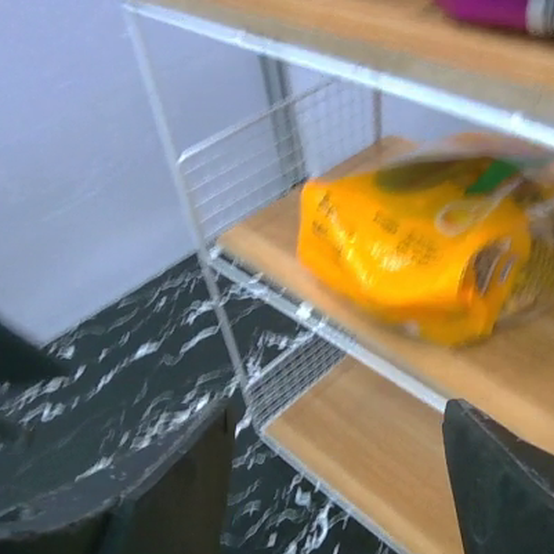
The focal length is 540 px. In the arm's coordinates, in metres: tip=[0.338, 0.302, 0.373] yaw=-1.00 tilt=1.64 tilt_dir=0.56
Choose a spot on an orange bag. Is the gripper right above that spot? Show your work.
Orange bag: at (473, 242)
Spot straight below the gripper: below the image
Error right in the image: about 0.059 m
Error up in the image: about 0.106 m
Image right, in the arm's axes = (cos(yaw), sin(yaw)) = (cos(-1.00), sin(-1.00)) = (0.540, -0.841)
Image up, in the arm's axes = (-sin(yaw), cos(yaw)) = (0.841, 0.540)
Move = error right * image right + error up * image up = 0.059 * (0.540, -0.841) + 0.106 * (0.841, 0.540) = (0.121, 0.008) m
Target = tip + move = (0.338, 0.302) + (0.121, 0.008) = (0.459, 0.310) m
Distance to move = sqrt(0.121^2 + 0.008^2) = 0.121 m
Lined up (within 0.02 m)? 0.121 >= 0.02, so no
